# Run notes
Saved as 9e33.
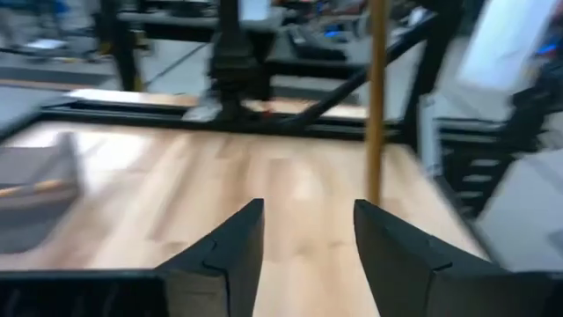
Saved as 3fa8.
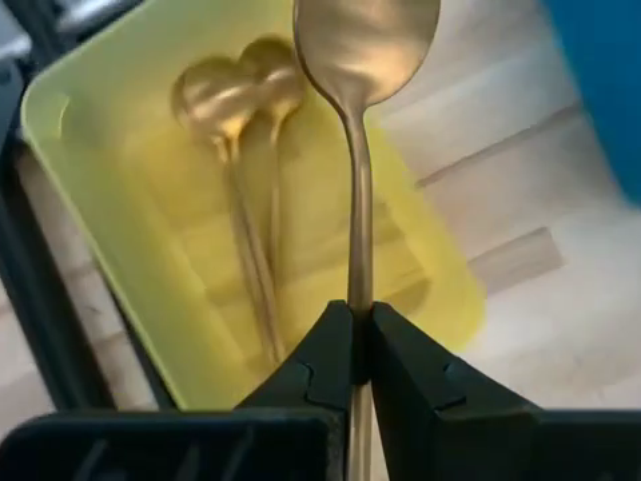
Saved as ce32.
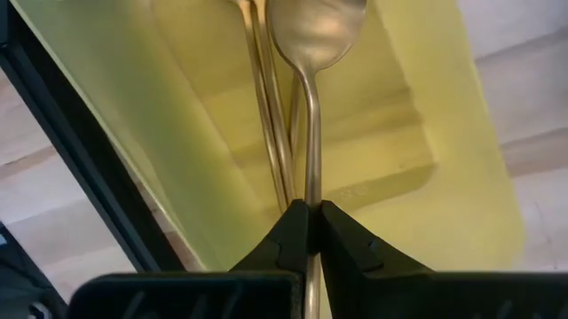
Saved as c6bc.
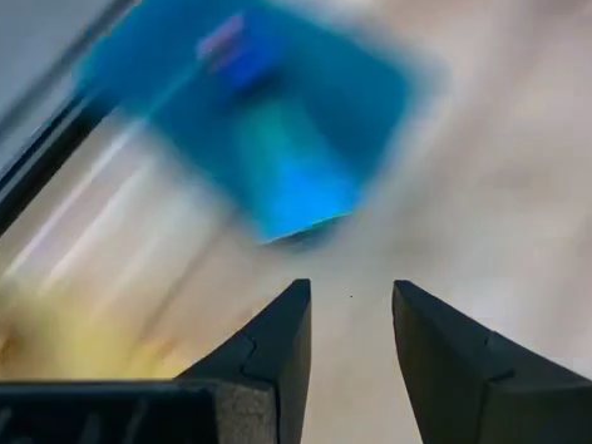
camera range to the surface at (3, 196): 290 millimeters
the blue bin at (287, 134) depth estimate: 279 millimeters
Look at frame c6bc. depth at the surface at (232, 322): 259 millimeters
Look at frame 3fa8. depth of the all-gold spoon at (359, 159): 106 millimeters
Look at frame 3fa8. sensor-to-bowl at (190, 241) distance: 243 millimeters
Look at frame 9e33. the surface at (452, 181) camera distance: 620 millimeters
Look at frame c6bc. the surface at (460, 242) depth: 248 millimeters
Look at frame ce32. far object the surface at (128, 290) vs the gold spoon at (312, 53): The gold spoon at (312, 53)
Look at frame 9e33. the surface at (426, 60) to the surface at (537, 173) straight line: 2331 millimeters
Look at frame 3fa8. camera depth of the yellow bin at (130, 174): 242 millimeters
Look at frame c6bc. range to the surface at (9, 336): 280 millimeters
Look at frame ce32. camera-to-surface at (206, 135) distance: 177 millimeters
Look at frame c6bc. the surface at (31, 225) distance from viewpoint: 297 millimeters
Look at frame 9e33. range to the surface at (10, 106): 2453 millimeters
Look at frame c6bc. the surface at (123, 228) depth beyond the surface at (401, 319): 192 millimeters
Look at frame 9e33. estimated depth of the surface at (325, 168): 493 millimeters
